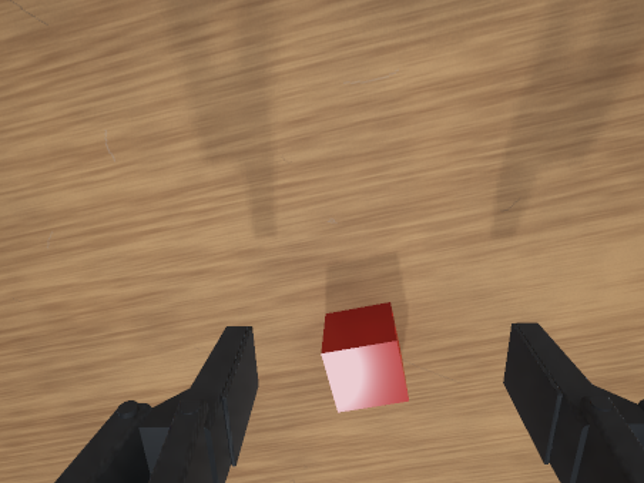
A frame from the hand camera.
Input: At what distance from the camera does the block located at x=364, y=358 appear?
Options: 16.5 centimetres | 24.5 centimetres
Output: 16.5 centimetres
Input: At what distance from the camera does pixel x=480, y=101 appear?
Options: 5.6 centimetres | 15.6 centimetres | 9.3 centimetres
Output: 15.6 centimetres
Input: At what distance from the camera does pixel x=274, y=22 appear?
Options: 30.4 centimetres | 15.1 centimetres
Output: 15.1 centimetres
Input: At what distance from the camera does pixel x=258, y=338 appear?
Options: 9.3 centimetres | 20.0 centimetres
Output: 20.0 centimetres
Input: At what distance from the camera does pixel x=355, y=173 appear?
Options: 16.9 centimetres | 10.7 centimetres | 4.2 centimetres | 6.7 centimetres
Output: 16.9 centimetres
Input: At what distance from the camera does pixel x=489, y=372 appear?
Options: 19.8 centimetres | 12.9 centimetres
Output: 19.8 centimetres
